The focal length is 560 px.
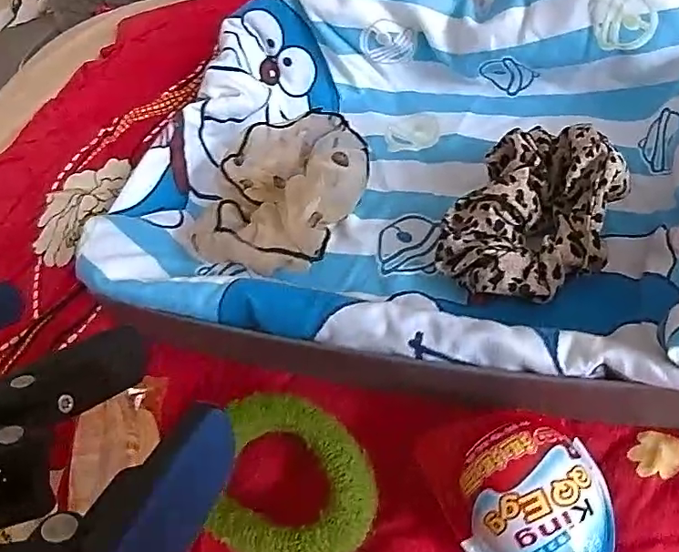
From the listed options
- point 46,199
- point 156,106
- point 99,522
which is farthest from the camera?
point 156,106

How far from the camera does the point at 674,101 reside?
0.791ft

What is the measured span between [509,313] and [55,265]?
0.948 ft

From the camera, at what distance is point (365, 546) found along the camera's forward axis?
193 mm

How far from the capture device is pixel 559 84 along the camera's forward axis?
0.976ft

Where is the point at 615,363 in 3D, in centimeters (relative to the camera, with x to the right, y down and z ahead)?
(8.7, 2.9, 16.1)

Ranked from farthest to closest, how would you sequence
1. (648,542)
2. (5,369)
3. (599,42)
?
(5,369)
(599,42)
(648,542)

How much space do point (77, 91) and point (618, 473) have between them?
521 mm

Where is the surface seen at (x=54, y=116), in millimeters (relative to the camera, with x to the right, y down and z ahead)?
(-269, -137, 451)

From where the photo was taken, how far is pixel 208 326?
238 mm

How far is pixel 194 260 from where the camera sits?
0.900 ft

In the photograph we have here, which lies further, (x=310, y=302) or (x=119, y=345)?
(x=310, y=302)

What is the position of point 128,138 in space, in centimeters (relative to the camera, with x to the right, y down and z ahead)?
(-16.6, -10.0, 39.9)

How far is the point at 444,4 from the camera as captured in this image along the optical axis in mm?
313

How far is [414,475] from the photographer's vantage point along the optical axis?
204 millimetres

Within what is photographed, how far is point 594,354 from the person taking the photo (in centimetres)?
16.5

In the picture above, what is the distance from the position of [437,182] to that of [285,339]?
0.416 feet

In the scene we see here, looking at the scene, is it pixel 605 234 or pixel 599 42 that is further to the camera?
pixel 599 42

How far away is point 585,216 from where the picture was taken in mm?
211

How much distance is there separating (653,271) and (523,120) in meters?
0.139

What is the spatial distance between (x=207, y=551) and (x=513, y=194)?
7.93 inches

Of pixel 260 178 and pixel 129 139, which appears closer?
pixel 260 178

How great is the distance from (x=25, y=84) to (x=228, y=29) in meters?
0.391
